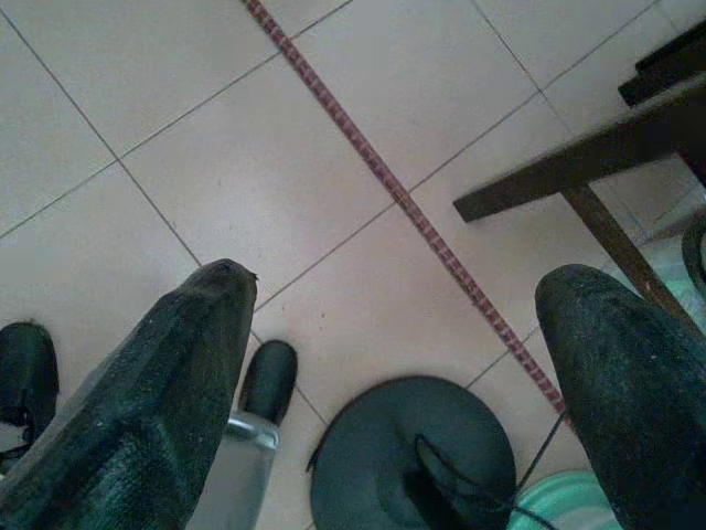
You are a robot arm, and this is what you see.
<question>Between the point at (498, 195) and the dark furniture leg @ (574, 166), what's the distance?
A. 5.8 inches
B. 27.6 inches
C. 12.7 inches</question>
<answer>A.</answer>
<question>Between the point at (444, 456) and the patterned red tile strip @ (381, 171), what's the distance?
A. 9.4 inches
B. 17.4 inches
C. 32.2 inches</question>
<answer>B.</answer>
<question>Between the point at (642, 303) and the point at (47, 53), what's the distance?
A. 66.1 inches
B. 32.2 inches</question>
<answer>B.</answer>
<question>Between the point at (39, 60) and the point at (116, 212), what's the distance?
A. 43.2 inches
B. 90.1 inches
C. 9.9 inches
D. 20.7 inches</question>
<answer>C.</answer>
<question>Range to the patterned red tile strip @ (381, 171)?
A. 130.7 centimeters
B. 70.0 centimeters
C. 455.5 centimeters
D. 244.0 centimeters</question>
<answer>B.</answer>
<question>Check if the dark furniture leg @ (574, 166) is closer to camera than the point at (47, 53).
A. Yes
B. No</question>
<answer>A.</answer>
